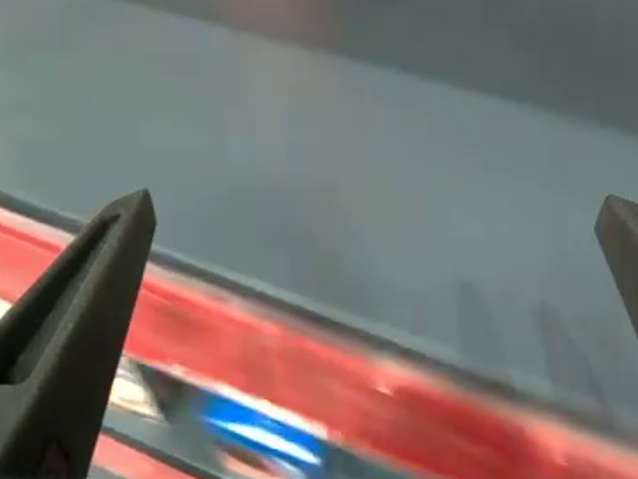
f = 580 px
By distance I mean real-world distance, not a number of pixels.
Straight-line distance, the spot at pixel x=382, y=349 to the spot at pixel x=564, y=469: 0.073 m.
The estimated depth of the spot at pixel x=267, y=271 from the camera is 0.220 m.
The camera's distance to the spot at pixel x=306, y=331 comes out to 0.210 m.
